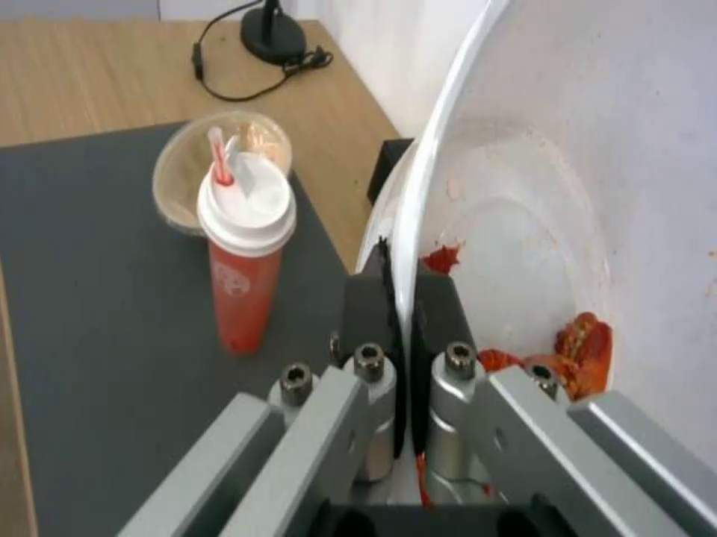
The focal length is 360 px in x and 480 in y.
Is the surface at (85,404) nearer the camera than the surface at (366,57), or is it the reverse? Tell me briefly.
The surface at (85,404).

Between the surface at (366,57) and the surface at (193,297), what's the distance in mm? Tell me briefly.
About 611 mm.

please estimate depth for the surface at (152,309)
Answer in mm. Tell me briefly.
About 457 mm.

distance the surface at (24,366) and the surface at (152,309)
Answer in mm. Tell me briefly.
approx 127 mm

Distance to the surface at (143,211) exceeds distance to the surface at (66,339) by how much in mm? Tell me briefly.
Roughly 107 mm.

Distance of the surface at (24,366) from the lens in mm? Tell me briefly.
Estimated at 386 mm.

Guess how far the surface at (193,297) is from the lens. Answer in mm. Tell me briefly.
Somewhere near 481 mm.

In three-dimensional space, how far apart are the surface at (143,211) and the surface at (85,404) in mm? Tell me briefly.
Straight line: 216 mm.

